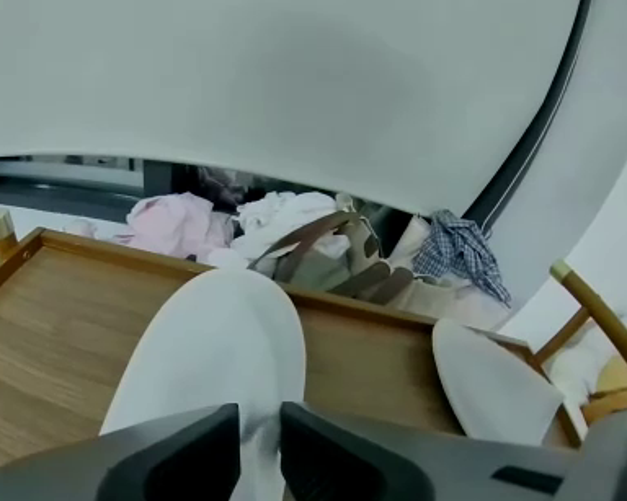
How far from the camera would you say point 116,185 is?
2.152 ft

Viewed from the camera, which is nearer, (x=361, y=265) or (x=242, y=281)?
(x=242, y=281)

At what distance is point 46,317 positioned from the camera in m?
0.103

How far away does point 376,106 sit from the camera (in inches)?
20.31

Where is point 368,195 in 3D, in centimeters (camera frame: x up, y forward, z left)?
(14.6, 65.6, -14.4)

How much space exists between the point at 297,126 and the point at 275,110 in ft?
0.194

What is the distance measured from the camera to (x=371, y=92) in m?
0.493

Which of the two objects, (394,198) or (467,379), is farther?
(394,198)

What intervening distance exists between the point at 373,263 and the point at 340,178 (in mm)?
250

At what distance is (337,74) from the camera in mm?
460

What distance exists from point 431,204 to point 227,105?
0.592 metres

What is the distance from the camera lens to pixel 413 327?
0.248m

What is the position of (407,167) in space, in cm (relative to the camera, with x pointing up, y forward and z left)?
(21.2, 62.4, -24.1)

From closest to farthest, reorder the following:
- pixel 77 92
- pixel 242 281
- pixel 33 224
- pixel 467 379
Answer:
1. pixel 242 281
2. pixel 467 379
3. pixel 77 92
4. pixel 33 224

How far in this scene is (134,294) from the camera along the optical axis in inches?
6.08

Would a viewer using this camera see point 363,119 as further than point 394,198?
No

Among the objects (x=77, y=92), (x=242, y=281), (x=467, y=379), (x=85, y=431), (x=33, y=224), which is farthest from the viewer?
(x=33, y=224)

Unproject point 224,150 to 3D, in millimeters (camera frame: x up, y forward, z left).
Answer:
(224, 505, 186)

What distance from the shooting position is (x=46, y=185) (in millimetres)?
554

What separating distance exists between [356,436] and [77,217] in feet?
2.897

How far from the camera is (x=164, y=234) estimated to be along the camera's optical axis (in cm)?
47.7

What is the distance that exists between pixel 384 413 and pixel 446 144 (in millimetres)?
650

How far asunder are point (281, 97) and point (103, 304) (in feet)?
1.613
